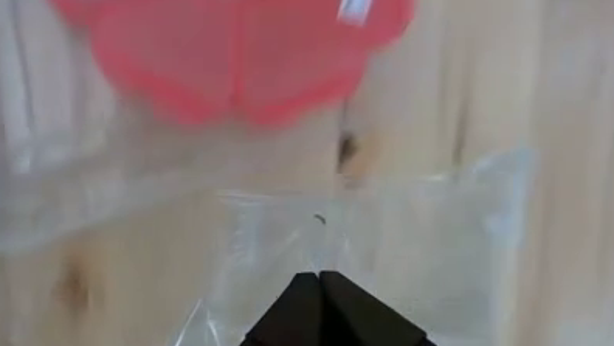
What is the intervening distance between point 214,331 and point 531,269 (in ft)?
0.48

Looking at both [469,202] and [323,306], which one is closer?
[323,306]

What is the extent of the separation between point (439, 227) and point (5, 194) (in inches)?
6.79

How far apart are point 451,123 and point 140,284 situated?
14.3 centimetres

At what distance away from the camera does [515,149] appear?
23.1cm

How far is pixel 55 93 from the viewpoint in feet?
0.56

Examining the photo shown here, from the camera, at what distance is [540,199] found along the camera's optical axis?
0.24 metres

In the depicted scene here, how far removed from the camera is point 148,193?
0.596ft

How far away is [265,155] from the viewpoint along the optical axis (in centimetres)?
19.5

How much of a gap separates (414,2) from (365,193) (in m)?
0.08

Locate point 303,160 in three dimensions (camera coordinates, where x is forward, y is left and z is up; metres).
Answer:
(0.200, 0.002, 0.005)

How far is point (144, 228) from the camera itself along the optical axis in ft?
0.60

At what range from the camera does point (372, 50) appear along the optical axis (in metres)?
0.18

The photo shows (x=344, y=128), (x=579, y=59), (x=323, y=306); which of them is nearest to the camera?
(x=323, y=306)

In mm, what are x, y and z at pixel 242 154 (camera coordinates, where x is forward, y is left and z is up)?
(192, 25, 7)

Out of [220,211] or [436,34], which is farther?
[436,34]

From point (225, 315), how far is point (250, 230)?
0.117 ft

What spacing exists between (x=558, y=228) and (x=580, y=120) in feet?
0.16

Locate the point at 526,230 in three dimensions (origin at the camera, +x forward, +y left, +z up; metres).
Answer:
(0.236, -0.098, -0.027)

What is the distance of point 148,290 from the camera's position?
18.4cm

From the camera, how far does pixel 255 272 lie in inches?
7.74

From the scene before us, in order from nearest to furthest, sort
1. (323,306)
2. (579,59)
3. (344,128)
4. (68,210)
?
(323,306), (68,210), (344,128), (579,59)

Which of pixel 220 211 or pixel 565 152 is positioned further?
pixel 565 152
